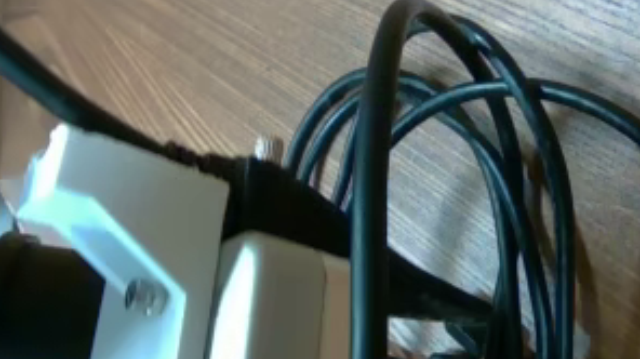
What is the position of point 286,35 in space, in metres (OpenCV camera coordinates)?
(-0.015, -0.068, 0.342)

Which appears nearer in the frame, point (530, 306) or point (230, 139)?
point (530, 306)

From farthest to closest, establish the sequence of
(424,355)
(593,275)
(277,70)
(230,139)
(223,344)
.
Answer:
(230,139)
(277,70)
(424,355)
(593,275)
(223,344)

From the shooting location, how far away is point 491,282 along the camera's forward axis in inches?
9.55

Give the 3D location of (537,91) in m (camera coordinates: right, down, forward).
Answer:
(0.066, -0.026, 0.208)

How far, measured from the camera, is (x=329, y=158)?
31.5 cm

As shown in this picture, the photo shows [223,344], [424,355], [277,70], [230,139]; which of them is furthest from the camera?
[230,139]

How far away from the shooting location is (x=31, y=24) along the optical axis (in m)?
0.703

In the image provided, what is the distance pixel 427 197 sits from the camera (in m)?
0.268

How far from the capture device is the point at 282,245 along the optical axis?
11.4 centimetres

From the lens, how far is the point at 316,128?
0.302 m

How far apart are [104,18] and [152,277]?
462 millimetres

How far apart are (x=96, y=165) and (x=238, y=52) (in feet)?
0.903

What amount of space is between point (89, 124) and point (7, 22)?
729mm

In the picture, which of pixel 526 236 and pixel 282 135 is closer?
pixel 526 236

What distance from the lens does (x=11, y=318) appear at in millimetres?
162

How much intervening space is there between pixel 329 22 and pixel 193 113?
141mm

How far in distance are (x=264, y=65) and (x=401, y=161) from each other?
11.2 cm

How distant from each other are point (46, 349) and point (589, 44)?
17.0cm

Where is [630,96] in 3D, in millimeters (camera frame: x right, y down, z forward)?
(90, -24, 198)

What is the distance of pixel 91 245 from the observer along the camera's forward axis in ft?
0.389

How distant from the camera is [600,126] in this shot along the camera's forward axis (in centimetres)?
20.6

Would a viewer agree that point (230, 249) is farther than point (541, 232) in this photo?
No
